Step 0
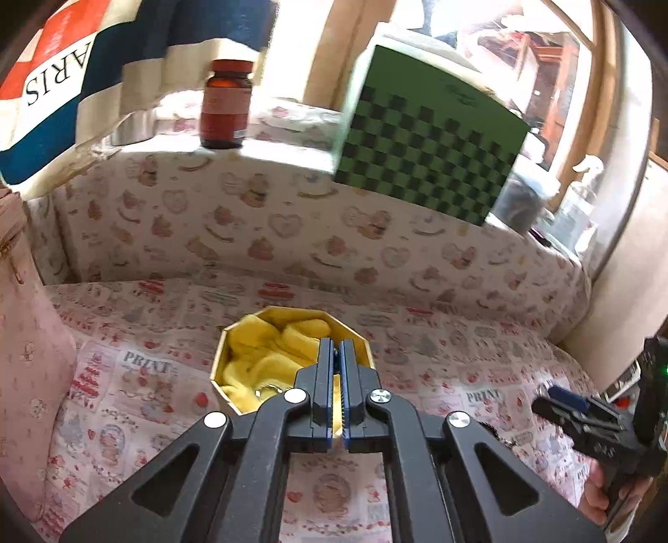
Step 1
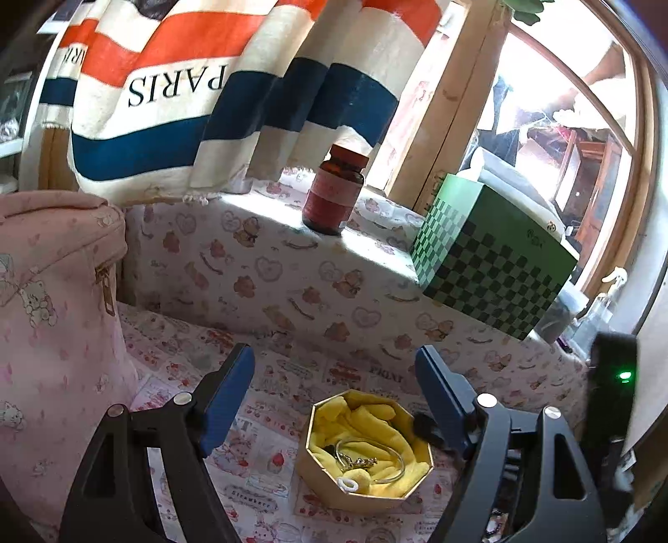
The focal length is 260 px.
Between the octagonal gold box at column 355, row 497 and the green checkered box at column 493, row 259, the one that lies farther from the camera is the green checkered box.
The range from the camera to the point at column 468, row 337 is thirty centimetres.
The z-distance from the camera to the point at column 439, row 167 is thirty-six centimetres.
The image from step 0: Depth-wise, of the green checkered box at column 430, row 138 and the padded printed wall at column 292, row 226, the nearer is the green checkered box.
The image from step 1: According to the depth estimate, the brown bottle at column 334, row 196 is twenty-seven centimetres from the camera.
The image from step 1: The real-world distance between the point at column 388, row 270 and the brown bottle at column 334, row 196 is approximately ten centimetres.
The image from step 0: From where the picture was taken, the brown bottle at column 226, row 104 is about twenty centimetres away.
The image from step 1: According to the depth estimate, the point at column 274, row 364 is twenty-eight centimetres from the camera.
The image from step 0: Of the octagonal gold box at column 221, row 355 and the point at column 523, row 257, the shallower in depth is the octagonal gold box at column 221, row 355.
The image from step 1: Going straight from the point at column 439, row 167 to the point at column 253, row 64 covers thirty-two centimetres.
